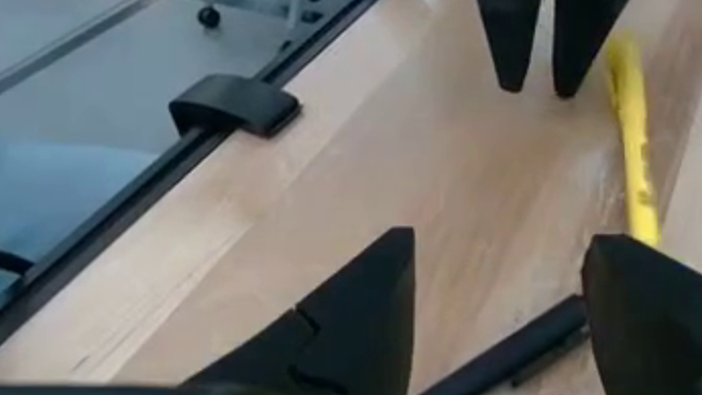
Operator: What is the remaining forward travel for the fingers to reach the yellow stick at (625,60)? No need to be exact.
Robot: Around 20 cm forward.
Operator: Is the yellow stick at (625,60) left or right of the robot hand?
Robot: That's right.
